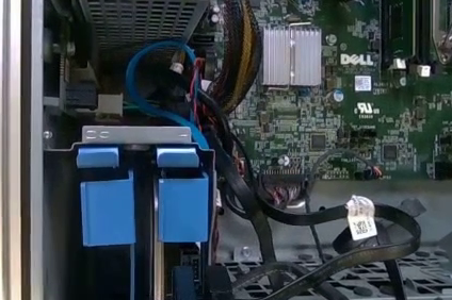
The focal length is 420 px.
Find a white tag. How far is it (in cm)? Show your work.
Position in the image: (358, 219)
Opposite edges: (358, 196), (364, 238)
Apparent span = sqrt((364 - 358)**2 + (238 - 196)**2) = 42 px
Real span ~ 2.1 cm
Distance from the camera = focal length * real span / apparent span = 420 * 2.1 / 42 = 21.0 cm
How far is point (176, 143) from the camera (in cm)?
17.1
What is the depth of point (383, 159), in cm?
32.1
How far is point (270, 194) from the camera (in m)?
0.31
